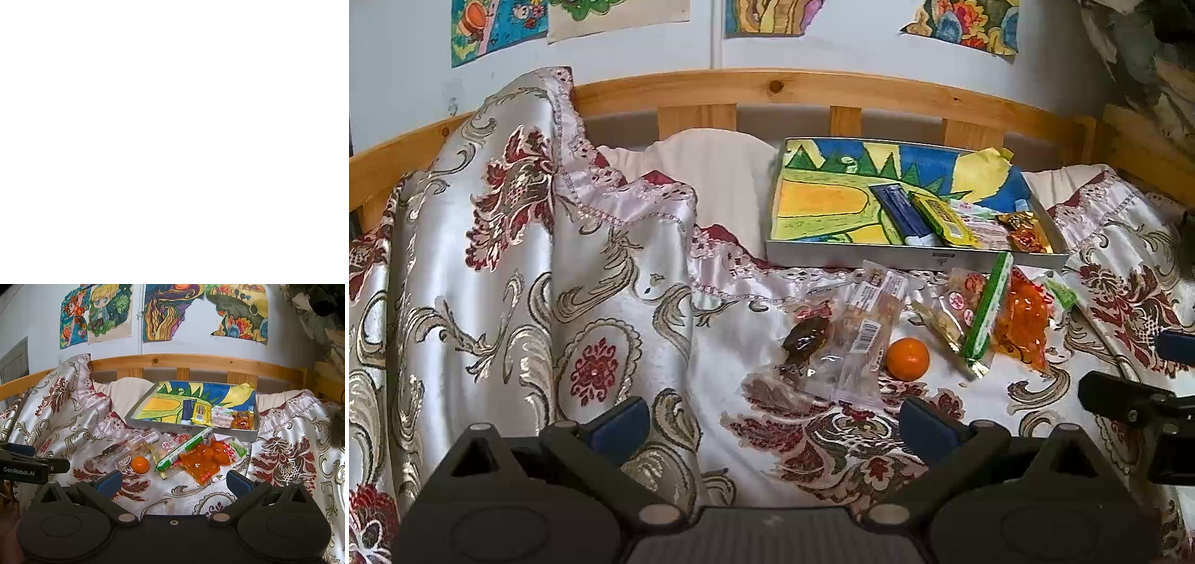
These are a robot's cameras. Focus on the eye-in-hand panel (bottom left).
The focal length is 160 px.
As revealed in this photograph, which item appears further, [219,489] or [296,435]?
[296,435]

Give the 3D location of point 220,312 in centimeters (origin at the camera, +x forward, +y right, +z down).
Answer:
(49.1, 18.2, -48.1)

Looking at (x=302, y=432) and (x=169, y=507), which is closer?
(x=169, y=507)

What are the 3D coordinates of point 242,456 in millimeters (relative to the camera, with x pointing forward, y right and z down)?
(291, 130, 46)

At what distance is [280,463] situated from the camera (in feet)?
0.822

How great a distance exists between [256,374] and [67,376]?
0.664 meters

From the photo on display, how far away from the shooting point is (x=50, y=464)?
0.142 m

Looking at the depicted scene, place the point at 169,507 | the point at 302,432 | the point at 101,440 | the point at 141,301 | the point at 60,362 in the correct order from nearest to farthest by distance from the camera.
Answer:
the point at 169,507
the point at 302,432
the point at 101,440
the point at 141,301
the point at 60,362

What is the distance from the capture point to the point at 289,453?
266 mm

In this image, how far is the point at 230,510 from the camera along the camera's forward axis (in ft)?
0.198

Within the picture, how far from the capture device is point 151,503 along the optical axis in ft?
0.737

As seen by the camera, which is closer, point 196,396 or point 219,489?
point 219,489

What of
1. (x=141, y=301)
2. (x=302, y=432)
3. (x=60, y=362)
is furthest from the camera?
(x=60, y=362)

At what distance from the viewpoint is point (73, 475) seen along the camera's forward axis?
0.865ft

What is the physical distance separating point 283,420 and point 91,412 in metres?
0.524

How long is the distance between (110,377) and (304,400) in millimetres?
743

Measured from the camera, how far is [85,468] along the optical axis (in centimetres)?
28.8

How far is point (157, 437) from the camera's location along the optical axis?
34.5cm

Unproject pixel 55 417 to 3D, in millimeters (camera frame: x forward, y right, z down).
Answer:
(352, -327, -43)

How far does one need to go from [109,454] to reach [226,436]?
240mm

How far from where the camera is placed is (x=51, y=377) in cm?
43.0

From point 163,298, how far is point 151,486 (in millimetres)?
697

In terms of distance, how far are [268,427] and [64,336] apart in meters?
1.074
